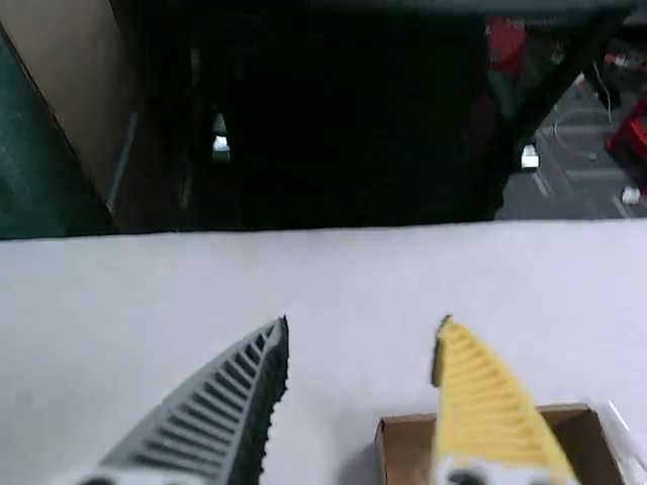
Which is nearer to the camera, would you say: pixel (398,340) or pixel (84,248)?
Pixel (398,340).
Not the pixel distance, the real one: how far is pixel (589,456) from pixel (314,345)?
About 0.218 m.
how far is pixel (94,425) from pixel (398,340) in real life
About 0.260 m.
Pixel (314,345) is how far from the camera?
About 0.401 m.
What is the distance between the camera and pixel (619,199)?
About 1.405 m.
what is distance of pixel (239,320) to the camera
About 0.416 m.
